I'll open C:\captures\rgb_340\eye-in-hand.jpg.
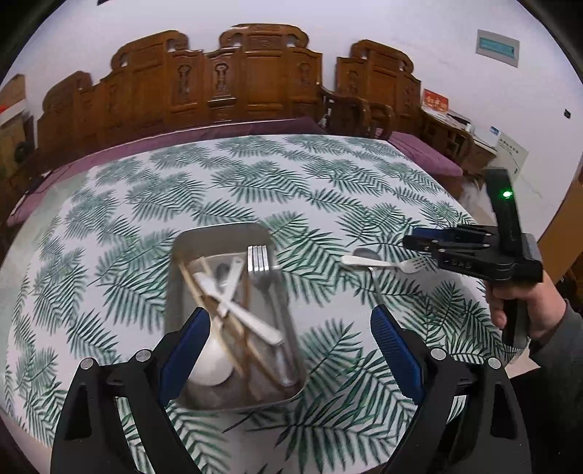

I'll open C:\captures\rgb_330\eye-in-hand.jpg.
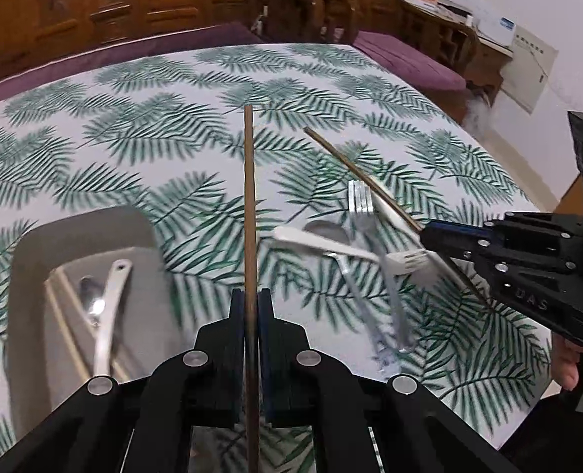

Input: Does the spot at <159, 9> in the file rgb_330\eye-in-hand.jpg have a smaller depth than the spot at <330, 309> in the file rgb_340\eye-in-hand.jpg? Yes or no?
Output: No.
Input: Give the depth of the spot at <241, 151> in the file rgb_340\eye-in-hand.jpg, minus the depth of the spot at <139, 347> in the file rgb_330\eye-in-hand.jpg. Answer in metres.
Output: 0.362 m.
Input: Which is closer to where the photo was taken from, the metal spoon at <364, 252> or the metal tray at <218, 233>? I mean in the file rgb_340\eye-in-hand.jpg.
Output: The metal tray.
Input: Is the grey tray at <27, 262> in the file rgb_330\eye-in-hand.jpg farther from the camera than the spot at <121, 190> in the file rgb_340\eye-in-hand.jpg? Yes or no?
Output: No.
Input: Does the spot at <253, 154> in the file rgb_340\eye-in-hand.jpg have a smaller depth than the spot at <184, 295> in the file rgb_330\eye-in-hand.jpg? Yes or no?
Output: No.
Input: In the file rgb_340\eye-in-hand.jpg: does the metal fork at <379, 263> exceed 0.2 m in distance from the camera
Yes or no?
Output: Yes.
